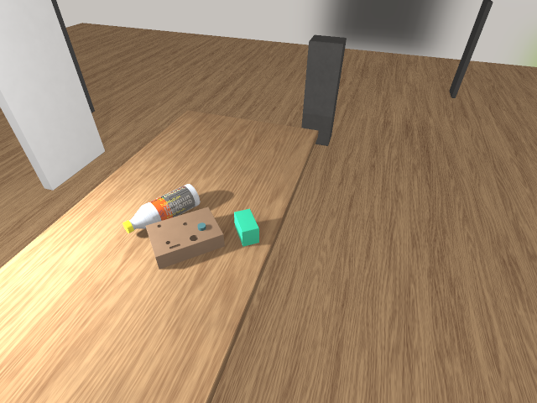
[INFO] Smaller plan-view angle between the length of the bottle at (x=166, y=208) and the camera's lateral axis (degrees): 44
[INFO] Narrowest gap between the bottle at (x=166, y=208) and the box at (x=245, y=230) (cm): 11.8
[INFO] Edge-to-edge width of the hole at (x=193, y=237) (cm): 2.0
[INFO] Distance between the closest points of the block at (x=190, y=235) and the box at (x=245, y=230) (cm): 4.1
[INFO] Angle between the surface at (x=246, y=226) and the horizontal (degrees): 1
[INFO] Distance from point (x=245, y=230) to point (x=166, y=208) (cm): 21.3
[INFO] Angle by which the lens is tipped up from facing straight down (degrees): 50
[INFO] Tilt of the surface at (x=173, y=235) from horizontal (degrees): 0
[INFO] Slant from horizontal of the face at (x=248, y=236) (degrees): 90
